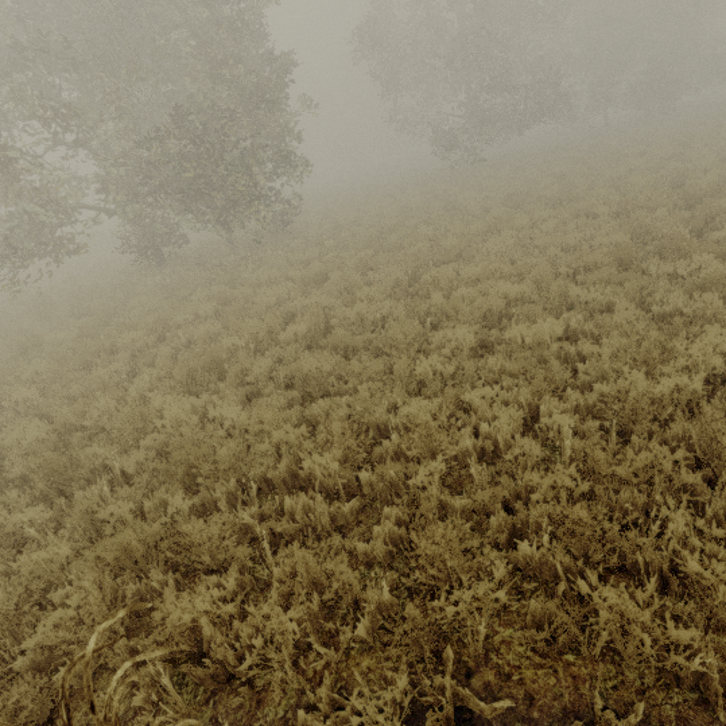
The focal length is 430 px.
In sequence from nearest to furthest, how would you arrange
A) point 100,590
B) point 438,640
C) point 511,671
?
point 511,671 < point 438,640 < point 100,590

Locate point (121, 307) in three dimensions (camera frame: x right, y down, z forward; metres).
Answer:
(-7.57, -1.77, 13.99)

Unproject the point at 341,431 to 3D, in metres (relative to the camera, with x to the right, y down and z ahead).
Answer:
(-0.23, 0.78, 4.98)

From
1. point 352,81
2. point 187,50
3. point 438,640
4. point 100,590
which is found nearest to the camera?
point 438,640

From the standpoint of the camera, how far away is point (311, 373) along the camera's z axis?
6.95 m

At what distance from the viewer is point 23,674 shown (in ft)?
12.4

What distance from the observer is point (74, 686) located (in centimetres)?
368

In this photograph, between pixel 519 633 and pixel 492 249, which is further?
pixel 492 249

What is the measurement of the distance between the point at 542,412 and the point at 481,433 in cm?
75

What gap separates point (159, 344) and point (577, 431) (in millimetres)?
9758

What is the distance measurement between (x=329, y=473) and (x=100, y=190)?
15.8 meters

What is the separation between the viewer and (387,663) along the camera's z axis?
3.10 metres

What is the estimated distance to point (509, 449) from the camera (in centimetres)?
468

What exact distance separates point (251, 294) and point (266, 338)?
11.8ft

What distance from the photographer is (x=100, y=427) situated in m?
7.23

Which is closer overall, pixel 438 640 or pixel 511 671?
pixel 511 671

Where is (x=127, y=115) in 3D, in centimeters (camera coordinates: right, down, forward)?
(-789, -835, 1464)

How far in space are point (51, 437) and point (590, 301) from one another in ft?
30.2

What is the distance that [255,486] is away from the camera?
4.90m

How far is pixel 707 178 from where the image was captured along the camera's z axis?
39.4ft

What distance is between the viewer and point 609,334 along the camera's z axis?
628 cm

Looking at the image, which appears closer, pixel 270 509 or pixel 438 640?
pixel 438 640

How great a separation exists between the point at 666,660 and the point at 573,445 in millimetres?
1735
